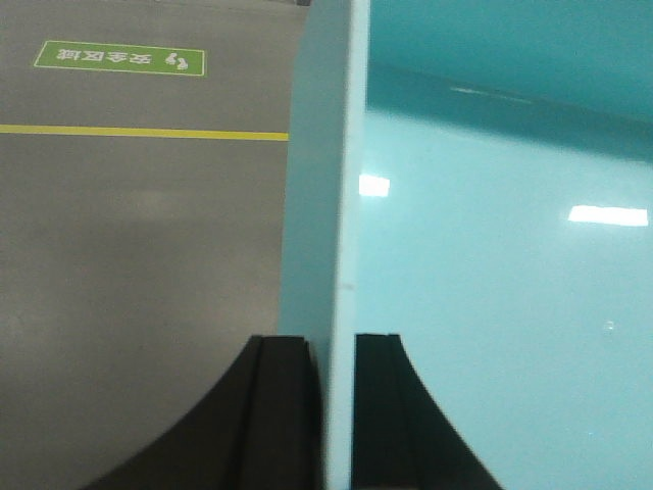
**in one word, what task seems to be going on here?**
grasping

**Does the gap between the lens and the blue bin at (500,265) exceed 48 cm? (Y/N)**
N

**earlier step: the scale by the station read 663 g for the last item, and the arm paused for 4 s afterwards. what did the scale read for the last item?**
the scale read 663 g.

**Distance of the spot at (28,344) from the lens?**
Looks like 131.2 cm.

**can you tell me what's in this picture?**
a close view over the edge of a light blue bin, with dark gripper fingers at the bottom and a grey floor with a yellow line and a green sign on the left.

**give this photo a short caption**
gripper at a light blue bin's edge

